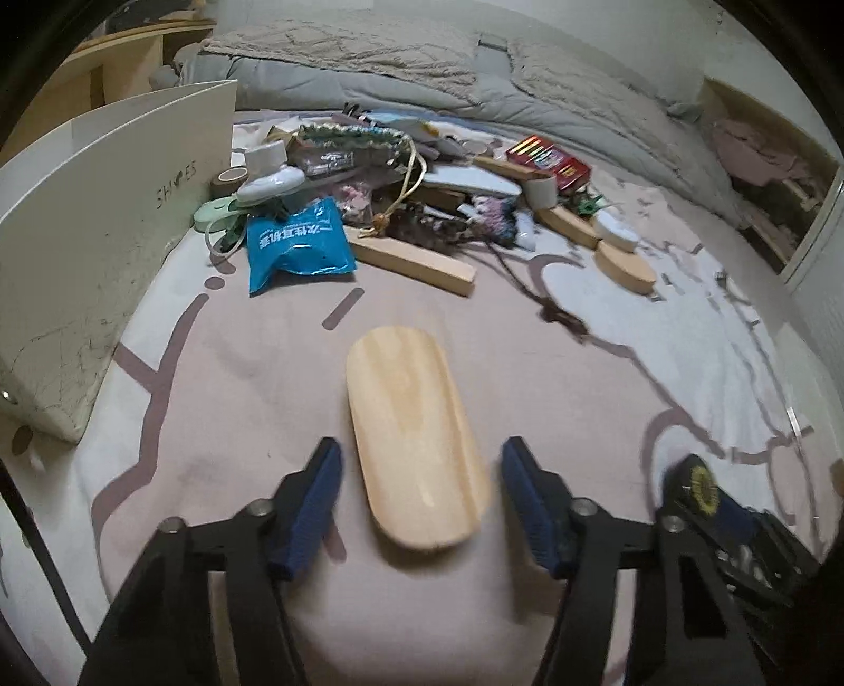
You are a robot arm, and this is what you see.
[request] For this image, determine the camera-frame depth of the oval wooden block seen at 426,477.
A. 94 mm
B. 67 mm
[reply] A
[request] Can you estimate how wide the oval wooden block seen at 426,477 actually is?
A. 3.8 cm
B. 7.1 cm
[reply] A
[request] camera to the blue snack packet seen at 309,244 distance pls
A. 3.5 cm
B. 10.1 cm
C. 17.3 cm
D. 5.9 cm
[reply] C
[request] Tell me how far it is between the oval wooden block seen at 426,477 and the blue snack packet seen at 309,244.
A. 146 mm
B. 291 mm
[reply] A
